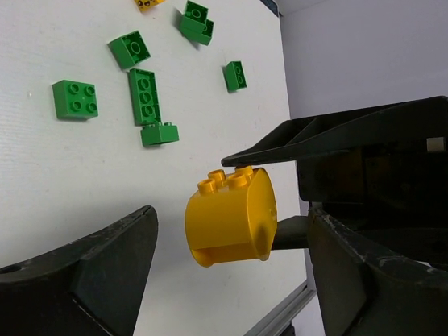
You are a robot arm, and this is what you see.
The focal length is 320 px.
Prompt: If the photo were rotated 90 degrees clockwise, would the green square near (154, 134) appear below or above the small green brick near (75, 97)?
Options: above | below
Response: below

Prompt: If the box drawn around the small green brick near (75, 97) is expanded until it covers the green square near (154, 134) too, which vertical edge of the box stays where it was, the left or right one?
Options: left | right
Response: left

Prompt: If this picture were projected onto a translucent screen, which side would the elongated green brick near (141, 80) be on for someone watching from behind it: left or right?
Options: right | left
Response: right

